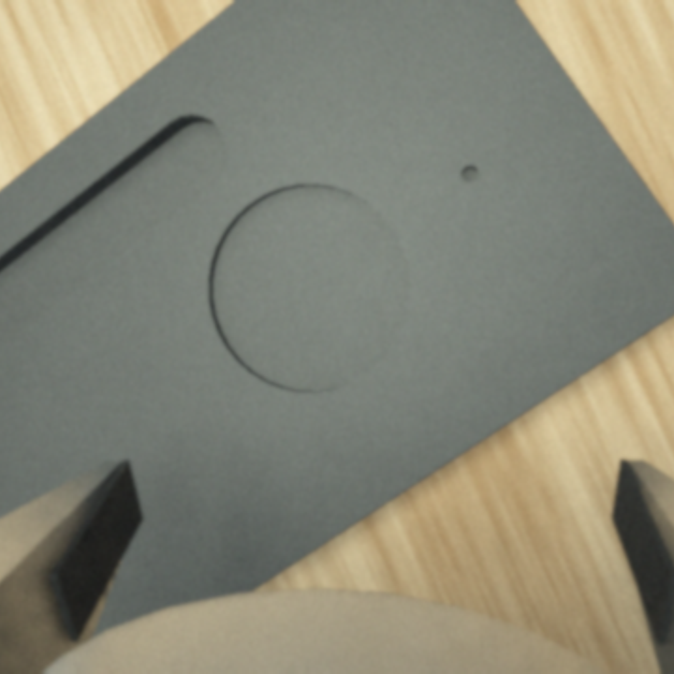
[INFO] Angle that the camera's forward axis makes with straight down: 13°
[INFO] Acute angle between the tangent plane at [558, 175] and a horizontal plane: 0°
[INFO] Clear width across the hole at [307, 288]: 5 cm
